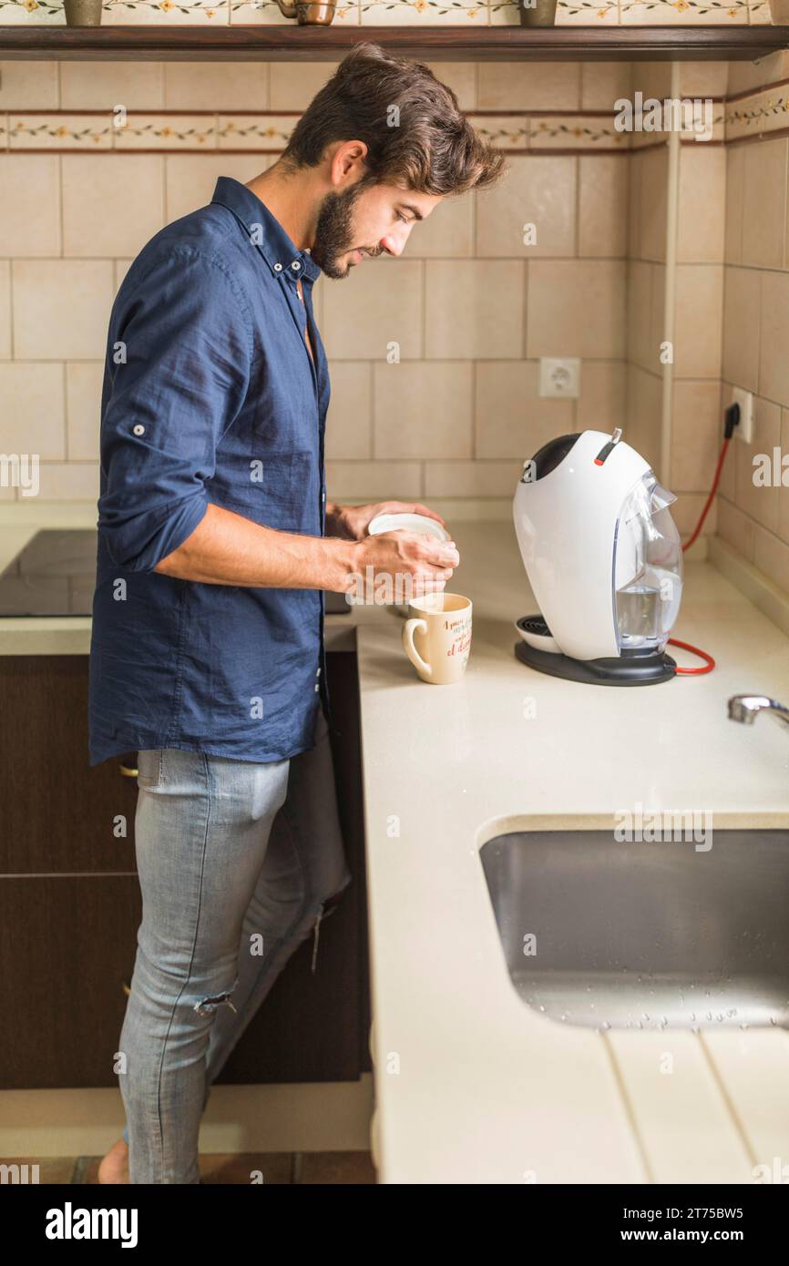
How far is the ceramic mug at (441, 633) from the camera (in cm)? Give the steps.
Edge pixels: (437, 593), (436, 685)
Physical size: about 11.2 cm
Size in the image = sqrt((437 - 436)^2 + (685 - 593)^2) = 92 px
Focal length: about 1320 px
Distance from the camera = focal length * physical size / size in the image = 1320 * 11.2 / 92 = 160.7 cm
